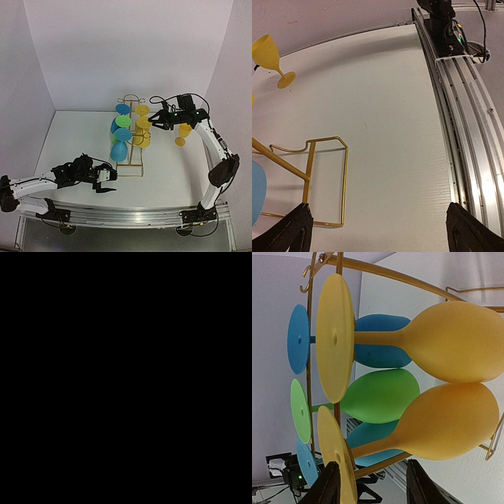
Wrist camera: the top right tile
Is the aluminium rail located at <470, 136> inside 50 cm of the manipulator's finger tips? yep
